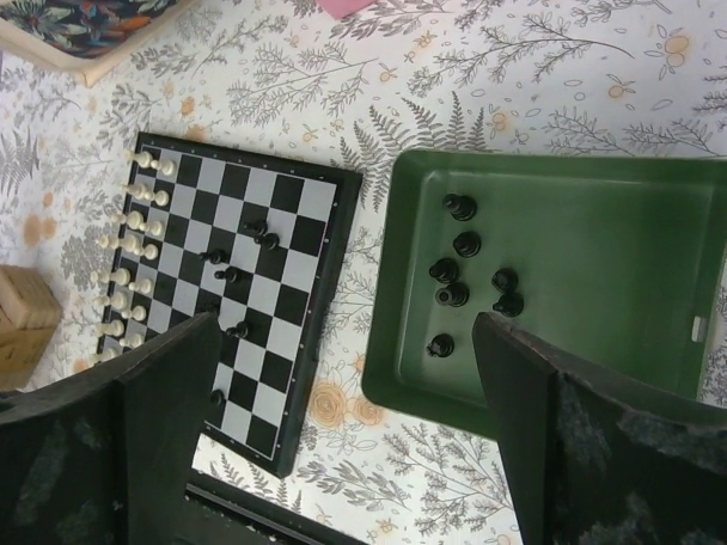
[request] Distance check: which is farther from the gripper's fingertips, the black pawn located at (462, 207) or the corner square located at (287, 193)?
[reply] The corner square
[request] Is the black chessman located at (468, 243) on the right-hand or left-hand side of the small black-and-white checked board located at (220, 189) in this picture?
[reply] Right
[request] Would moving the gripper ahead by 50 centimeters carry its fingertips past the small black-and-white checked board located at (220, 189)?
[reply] Yes
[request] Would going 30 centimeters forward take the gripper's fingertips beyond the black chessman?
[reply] Yes
